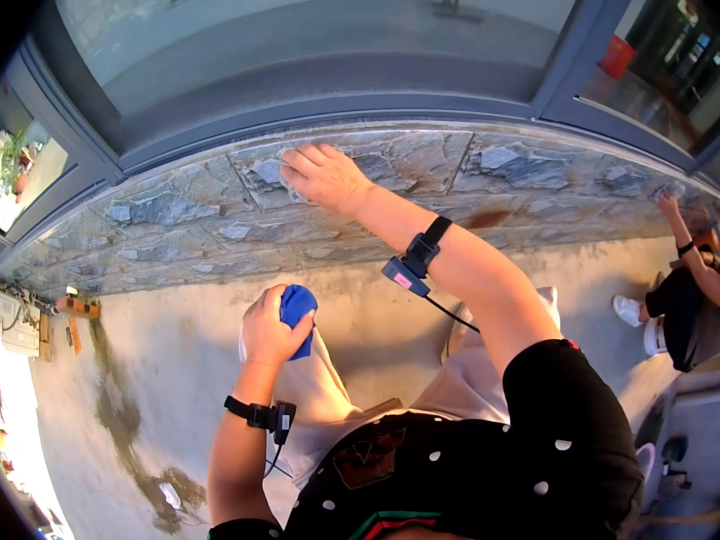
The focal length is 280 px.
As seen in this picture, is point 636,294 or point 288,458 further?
point 636,294

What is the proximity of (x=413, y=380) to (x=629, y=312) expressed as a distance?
111.7 centimetres

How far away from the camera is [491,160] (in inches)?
17.71

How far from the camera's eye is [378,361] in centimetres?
87.0

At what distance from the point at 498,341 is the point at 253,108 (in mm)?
448

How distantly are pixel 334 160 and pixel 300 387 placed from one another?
14.31 inches

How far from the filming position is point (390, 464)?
0.256 meters

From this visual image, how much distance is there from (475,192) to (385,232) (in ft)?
1.030

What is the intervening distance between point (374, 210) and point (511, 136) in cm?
28.2

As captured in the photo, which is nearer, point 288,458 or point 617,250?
point 288,458

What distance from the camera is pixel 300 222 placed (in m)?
0.624

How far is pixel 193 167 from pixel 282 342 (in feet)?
1.069

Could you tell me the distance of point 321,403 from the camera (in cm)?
44.0

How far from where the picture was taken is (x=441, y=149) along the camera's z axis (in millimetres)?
419

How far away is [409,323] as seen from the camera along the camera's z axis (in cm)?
88.8

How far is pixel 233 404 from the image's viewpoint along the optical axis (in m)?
0.343

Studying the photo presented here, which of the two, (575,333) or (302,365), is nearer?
(302,365)

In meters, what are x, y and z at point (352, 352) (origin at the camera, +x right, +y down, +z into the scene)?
(-0.025, 0.267, 0.873)

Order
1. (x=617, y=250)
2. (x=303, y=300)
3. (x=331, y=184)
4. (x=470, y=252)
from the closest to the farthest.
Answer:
(x=470, y=252) < (x=331, y=184) < (x=303, y=300) < (x=617, y=250)

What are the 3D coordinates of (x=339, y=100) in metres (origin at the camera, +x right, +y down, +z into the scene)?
(-0.034, -0.244, 0.347)

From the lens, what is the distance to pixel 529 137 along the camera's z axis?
0.384m

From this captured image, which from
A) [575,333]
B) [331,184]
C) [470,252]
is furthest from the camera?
[575,333]

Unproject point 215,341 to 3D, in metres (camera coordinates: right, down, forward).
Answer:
(-0.519, 0.251, 0.874)
